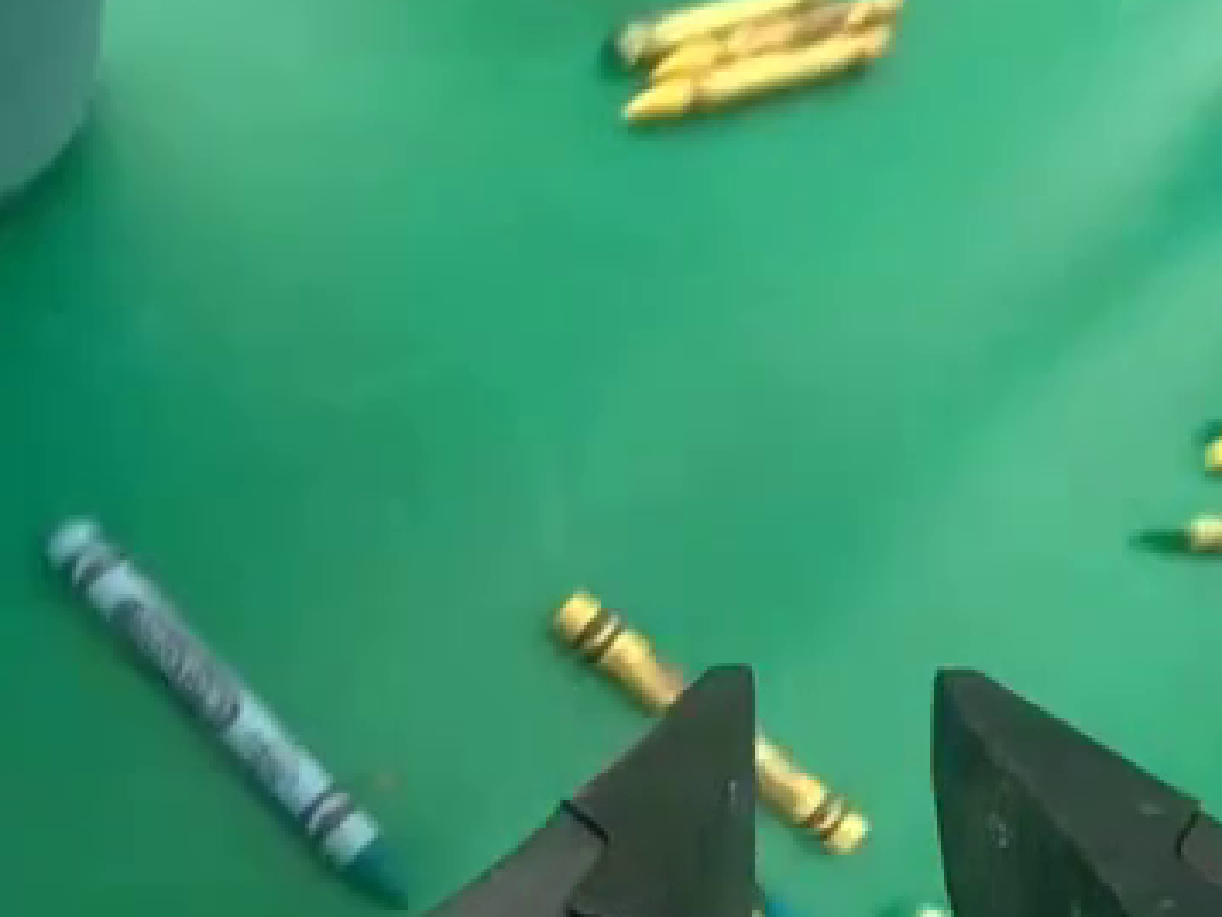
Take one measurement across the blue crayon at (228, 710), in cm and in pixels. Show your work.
Actual size ≈ 9.0 cm
Edges: (59, 530), (402, 895)
Size in pixels = √((402 - 59)² + (895 - 530)²) = 501 px
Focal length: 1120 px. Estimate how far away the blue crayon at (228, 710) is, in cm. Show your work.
Distance from the camera = focal length × actual size / size in pixels = 1120 × 9.0 / 501 = 20.1 cm
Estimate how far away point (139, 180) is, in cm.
23.1
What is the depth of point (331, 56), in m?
0.260
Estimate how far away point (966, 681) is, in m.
0.102
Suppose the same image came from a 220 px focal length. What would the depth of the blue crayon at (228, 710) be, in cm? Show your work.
Distance from the camera = focal length × actual size / size in pixels = 220 × 9.0 / 501 = 4.0 cm
